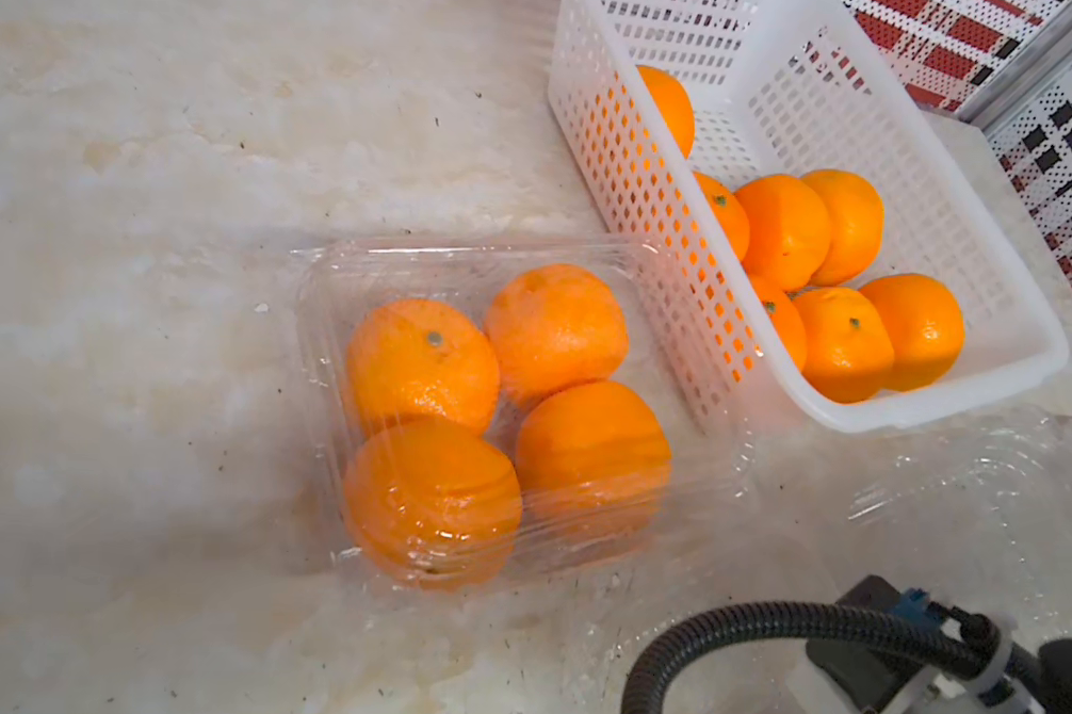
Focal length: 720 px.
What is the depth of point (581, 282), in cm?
35.7
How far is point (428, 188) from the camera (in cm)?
44.1
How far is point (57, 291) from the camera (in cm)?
32.2
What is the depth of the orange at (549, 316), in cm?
33.3
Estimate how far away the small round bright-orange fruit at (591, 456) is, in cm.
32.3
